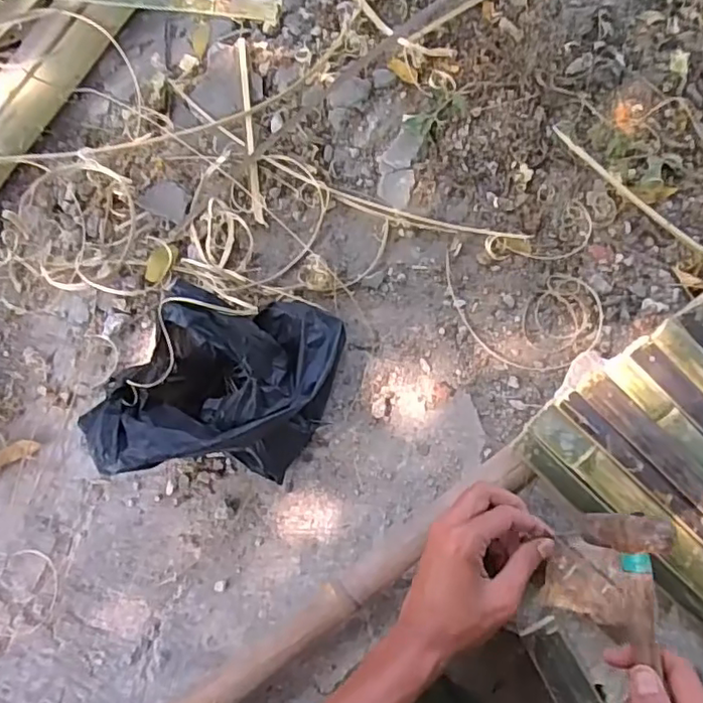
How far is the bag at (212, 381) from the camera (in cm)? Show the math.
Opposite edges: (80, 418), (322, 418)
True size ≈ 22.2 cm
Size in the image = 322 − 80 = 242 px
Focal length ≈ 610 px
Distance from the camera = focal length × true size / size in the image = 610 × 22.2 / 242 = 56.0 cm
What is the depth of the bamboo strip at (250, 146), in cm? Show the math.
Opposite edges: (241, 37), (260, 225)
True size ≈ 20.6 cm
Size in the image = √((260 − 241)² + (225 − 37)²) = 189 px
Distance from the camera = focal length × true size / size in the image = 610 × 20.6 / 189 = 66.5 cm
